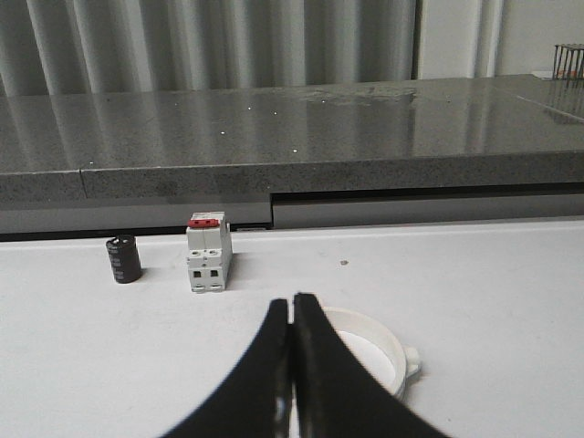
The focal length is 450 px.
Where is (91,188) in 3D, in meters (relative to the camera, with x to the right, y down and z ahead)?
(-0.243, -0.025, 0.557)

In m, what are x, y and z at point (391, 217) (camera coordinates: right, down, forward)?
(0.136, 0.012, 0.600)

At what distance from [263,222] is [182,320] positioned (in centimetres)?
20.3

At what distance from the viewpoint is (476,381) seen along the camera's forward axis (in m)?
0.349

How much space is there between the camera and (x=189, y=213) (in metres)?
0.587

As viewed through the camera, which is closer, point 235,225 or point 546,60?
point 235,225

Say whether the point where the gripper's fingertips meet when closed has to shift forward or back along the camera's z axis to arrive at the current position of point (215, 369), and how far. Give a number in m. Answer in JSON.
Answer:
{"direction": "forward", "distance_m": 0.256}

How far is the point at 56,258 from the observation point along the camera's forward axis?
0.557 m

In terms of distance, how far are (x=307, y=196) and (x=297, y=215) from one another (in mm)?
28

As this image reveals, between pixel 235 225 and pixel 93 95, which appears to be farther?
pixel 93 95

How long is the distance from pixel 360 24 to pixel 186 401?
923 millimetres

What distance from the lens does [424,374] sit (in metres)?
0.358

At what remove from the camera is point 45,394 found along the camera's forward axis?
0.355 meters

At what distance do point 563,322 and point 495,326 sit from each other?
0.061 m

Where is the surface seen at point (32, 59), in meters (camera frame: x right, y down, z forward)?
(-0.631, -0.365, 1.114)

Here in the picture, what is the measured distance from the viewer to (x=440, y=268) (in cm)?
49.8

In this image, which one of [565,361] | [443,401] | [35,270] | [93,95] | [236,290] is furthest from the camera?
[93,95]

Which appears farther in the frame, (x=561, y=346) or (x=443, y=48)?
(x=443, y=48)

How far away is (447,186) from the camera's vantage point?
0.565m

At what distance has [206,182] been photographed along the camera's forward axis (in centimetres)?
55.8

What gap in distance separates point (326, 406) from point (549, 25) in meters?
1.279

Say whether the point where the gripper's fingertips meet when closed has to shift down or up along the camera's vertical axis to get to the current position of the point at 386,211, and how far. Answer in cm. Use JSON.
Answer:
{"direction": "up", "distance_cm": 2.8}

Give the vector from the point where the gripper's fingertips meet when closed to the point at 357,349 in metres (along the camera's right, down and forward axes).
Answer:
(0.055, 0.089, 0.270)

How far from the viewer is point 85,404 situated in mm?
345

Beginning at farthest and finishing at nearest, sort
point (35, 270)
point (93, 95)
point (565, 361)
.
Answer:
1. point (93, 95)
2. point (35, 270)
3. point (565, 361)

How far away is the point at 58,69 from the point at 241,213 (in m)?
0.789

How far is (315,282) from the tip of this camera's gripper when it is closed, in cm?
37.0
